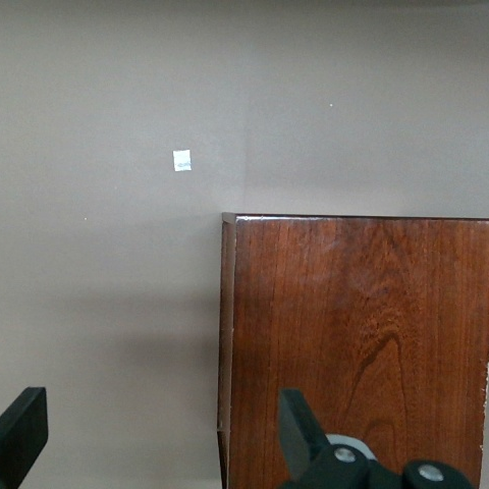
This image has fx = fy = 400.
Distance from the jaw tips to the wooden box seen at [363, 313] along the approach axis? Round it. Don't use digits. Answer: eight inches
Please say whether the wooden box lies to the right of the robot's hand. Return a boolean. Answer: true
